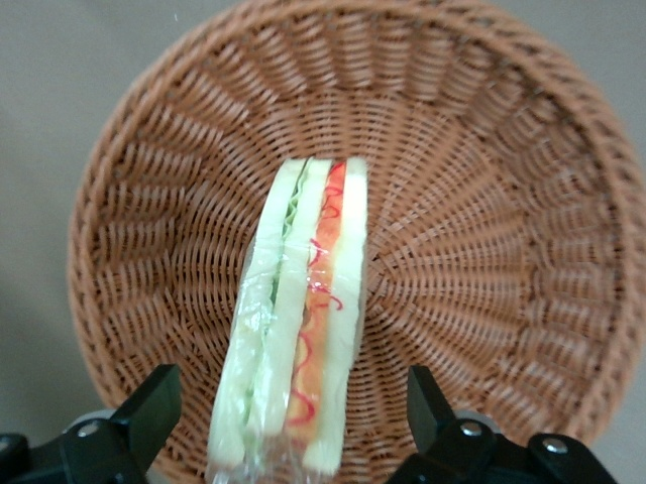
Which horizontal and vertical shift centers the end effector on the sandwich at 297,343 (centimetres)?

0.1 centimeters right, 1.8 centimeters up

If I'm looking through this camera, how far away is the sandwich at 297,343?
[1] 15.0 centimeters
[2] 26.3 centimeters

[1]

